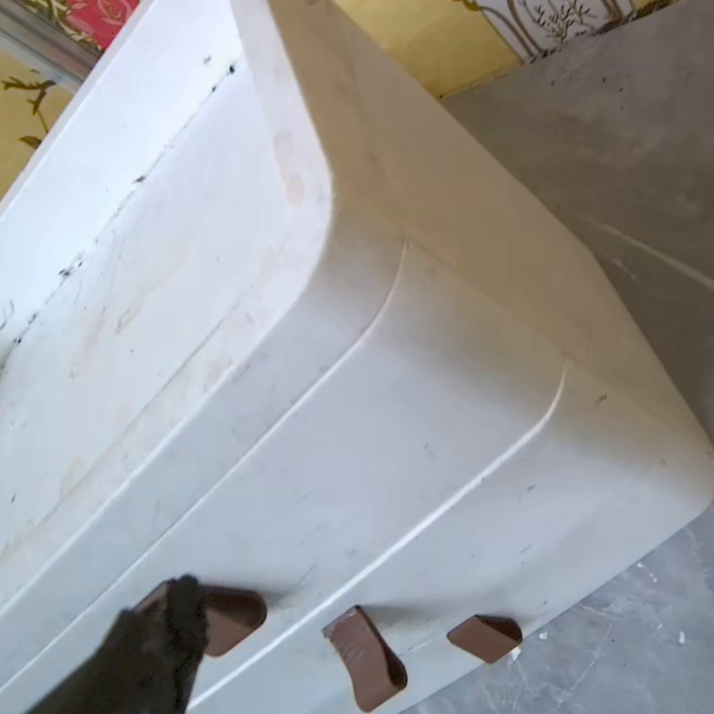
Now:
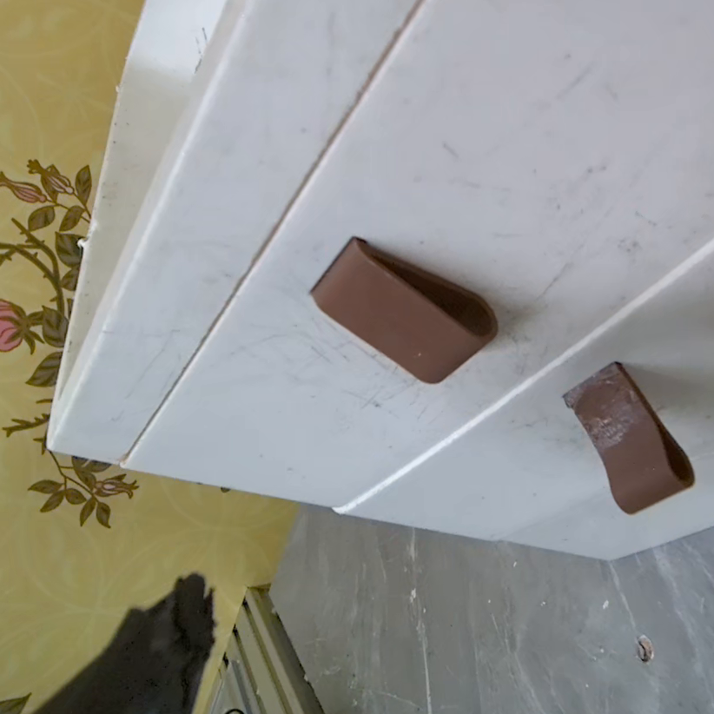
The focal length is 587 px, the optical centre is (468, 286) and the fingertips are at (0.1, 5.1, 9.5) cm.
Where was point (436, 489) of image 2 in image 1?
[231, 704]
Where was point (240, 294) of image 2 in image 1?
[72, 625]
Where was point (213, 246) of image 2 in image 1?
[62, 601]
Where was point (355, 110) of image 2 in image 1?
[169, 530]
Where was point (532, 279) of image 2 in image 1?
[291, 576]
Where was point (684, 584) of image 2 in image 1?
out of view
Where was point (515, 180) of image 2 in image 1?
[273, 538]
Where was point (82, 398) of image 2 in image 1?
out of view
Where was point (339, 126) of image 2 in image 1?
[158, 538]
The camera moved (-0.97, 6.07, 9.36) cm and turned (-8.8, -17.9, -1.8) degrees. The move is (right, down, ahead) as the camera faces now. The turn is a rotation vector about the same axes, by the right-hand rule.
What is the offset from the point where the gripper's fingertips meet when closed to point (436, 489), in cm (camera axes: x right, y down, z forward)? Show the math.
Match in image 1: (231, 704)
Lens distortion: small, but non-square pixels can throw off triangulation
Depth ≈ 20.3 cm
Right of the camera ≈ -1.1 cm
Down from the camera ≈ 6.6 cm
Offset = (right, down, depth) − fingertips = (-1.1, 6.6, 20.3) − (0.1, 5.1, 9.5) = (-1.2, 1.5, 10.8) cm
Between the fingers? no
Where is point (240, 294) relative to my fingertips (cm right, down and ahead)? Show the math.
Match in image 1: (72, 625)
Lens distortion: small, but non-square pixels can throw off triangulation
Depth ≈ 12.4 cm
Right of the camera = (x − centre x) × depth ÷ focal length = (240 − 468) × 12.4 ÷ 587 = -4.8 cm
Down from the camera = (y − centre y) × depth ÷ focal length = (294 − 286) × 12.4 ÷ 587 = 0.2 cm
Offset = (right, down, depth) − fingertips = (-4.8, 0.2, 12.4) − (0.1, 5.1, 9.5) = (-4.9, -4.9, 2.9) cm
Between the fingers? no
